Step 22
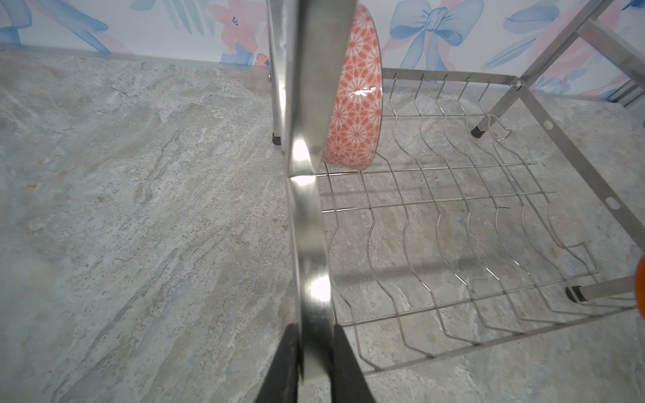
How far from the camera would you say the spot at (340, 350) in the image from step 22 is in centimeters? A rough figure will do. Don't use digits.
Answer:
Eight centimetres
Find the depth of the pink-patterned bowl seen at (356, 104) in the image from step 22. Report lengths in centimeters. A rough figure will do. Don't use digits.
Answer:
Fifteen centimetres
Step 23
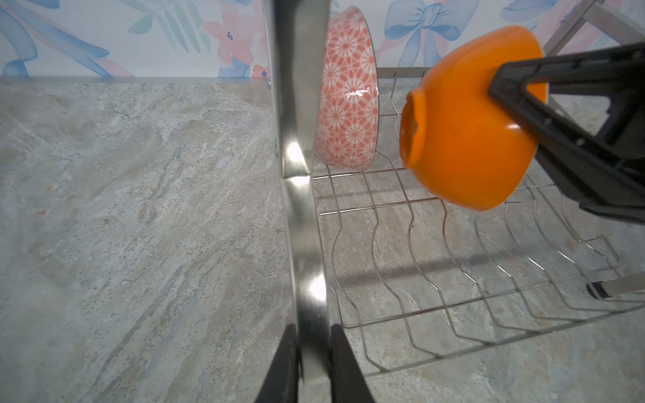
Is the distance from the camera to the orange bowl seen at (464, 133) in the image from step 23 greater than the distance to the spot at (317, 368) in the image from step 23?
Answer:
Yes
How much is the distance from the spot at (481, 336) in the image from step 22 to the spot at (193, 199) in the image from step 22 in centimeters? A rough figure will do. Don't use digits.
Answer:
Thirty-two centimetres
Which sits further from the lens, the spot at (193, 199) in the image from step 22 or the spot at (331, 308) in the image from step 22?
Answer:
The spot at (193, 199) in the image from step 22
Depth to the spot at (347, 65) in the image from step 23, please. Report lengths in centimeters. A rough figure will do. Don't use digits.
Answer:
Fourteen centimetres
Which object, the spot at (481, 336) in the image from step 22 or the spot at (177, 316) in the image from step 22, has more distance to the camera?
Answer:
The spot at (481, 336) in the image from step 22
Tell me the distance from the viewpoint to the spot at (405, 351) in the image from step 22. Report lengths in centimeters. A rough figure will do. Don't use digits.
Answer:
Twenty centimetres
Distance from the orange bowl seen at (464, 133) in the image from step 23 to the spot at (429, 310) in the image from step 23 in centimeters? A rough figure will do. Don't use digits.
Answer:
Sixteen centimetres
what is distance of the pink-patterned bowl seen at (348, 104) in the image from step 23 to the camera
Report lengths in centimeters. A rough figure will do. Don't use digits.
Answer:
Fifteen centimetres
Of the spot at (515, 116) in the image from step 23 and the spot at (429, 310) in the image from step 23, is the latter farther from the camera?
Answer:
Yes
